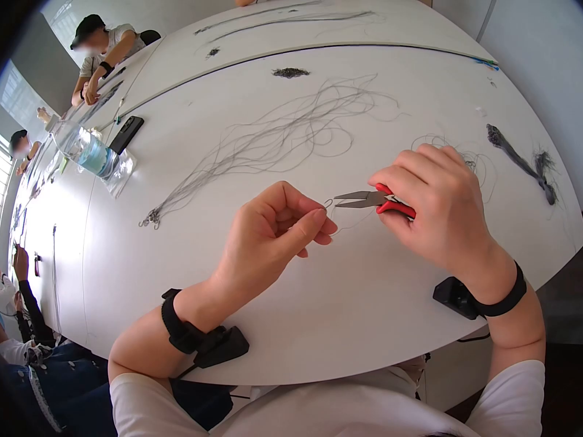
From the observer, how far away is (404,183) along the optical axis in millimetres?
154

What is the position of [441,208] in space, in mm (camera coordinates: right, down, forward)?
(104, -7, 131)

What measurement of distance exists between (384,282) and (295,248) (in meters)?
0.124

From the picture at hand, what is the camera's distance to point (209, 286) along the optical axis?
182mm

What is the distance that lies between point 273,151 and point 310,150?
0.054 m

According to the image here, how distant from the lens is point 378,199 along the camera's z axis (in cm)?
17.9

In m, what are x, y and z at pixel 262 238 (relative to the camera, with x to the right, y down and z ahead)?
(-0.024, 0.016, 0.184)

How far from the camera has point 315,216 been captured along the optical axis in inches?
7.60

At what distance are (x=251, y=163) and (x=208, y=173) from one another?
71 mm

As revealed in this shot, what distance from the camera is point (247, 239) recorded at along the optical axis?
0.178 meters

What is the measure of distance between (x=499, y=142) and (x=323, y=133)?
13.56 inches

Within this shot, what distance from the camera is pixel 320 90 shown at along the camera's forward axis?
346mm

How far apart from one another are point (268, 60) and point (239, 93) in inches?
4.68

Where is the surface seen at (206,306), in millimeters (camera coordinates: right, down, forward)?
(-77, 78, 178)

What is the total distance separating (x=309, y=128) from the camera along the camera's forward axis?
321 millimetres

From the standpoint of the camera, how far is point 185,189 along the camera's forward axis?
1.047ft

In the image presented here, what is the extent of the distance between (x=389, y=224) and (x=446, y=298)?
0.115 metres

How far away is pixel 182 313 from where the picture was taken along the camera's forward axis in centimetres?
18.0
